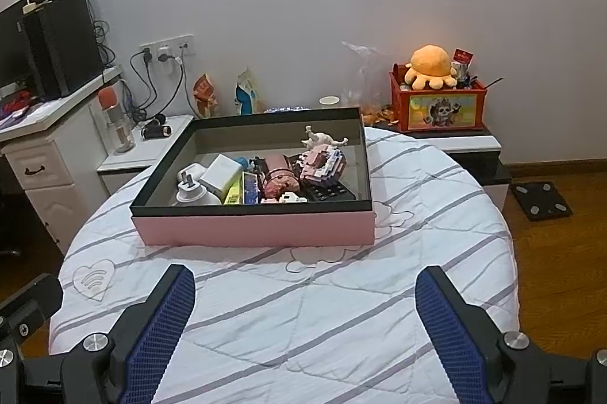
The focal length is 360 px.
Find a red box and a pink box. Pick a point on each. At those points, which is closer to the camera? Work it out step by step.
Red box: at (435, 109), depth: about 115.7 cm
Pink box: at (255, 229), depth: about 37.9 cm
Depths: 37.9 < 115.7
Answer: pink box
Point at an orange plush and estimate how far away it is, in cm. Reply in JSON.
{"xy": [430, 65], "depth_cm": 111.7}
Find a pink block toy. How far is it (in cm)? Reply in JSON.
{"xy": [322, 159], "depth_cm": 43.9}
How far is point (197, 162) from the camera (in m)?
0.56
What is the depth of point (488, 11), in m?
1.14
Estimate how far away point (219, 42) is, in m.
1.30
